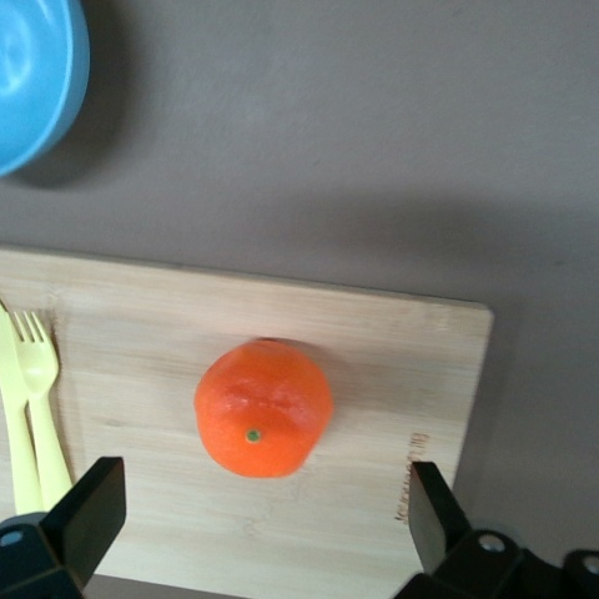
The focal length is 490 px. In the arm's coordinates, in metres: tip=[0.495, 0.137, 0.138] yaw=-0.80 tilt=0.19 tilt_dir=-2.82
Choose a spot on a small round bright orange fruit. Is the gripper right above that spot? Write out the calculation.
Small round bright orange fruit: pixel (265, 408)
Spot straight below the gripper: (291, 383)
Error right in the picture ≈ -0.014 m
Error up in the picture ≈ -0.010 m
Picture right, in the arm's axes = (cos(yaw), sin(yaw)) = (cos(-0.80), sin(-0.80)) = (0.697, -0.717)
Picture up, in the arm's axes = (-sin(yaw), cos(yaw)) = (0.717, 0.697)
Move = error right * picture right + error up * picture up = -0.014 * (0.697, -0.717) + (-0.010) * (0.717, 0.697) = (-0.017, 0.003) m
Goal = tip + move = (0.495, 0.137) + (-0.017, 0.003) = (0.478, 0.140) m
Distance to move = sqrt((-0.017)^2 + 0.003^2) = 0.017 m
Lined up (within 0.02 m)? 0.017 < 0.02, so yes
